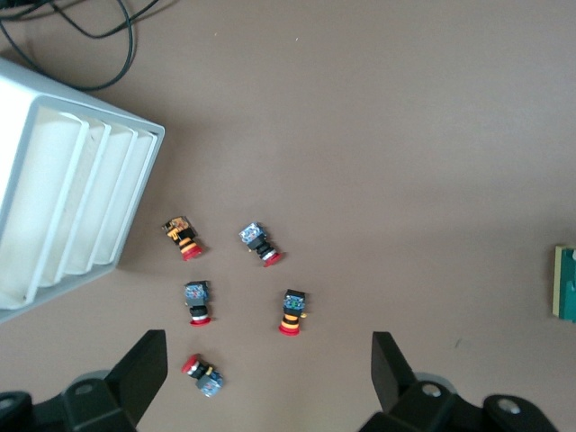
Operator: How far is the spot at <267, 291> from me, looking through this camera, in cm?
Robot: 64.1 centimetres
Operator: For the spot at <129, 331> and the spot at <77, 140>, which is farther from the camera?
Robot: The spot at <129, 331>
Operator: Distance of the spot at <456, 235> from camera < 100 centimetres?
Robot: Yes
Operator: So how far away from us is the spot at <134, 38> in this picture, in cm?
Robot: 59.9 centimetres
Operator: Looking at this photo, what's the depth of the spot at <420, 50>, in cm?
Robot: 56.2 centimetres
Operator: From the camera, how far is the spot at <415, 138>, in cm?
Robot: 58.2 centimetres
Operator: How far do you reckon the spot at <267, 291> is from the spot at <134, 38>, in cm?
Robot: 50.3 centimetres
